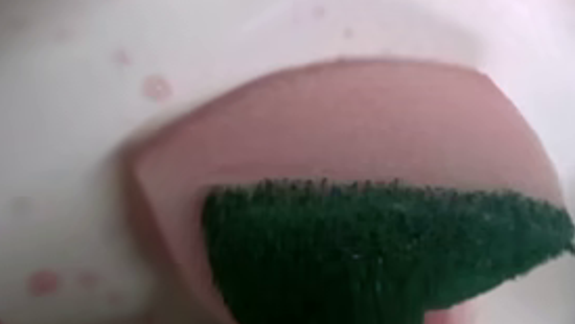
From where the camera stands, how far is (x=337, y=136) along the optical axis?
83 millimetres

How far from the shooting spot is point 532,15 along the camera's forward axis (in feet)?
0.331

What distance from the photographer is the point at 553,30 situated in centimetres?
10.3

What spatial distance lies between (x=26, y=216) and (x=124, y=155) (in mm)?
13

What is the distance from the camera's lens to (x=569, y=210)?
123mm

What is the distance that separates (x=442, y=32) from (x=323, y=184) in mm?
34

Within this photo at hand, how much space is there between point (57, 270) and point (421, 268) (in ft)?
0.141

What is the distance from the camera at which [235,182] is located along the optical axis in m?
0.081

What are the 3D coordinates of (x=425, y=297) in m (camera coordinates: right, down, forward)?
(0.016, 0.015, 0.078)

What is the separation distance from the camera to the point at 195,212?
0.082 metres

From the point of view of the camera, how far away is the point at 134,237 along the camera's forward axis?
8.7 centimetres

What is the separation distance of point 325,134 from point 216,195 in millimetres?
15

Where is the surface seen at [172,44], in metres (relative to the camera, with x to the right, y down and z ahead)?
(-0.014, -0.014, 0.081)

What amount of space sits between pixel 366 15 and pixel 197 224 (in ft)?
0.117

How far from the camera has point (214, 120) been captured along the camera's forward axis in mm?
85

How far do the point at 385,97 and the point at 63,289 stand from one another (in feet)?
0.154

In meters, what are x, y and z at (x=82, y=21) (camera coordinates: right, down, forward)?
(-0.022, -0.015, 0.075)

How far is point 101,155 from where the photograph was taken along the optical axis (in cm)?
8.2
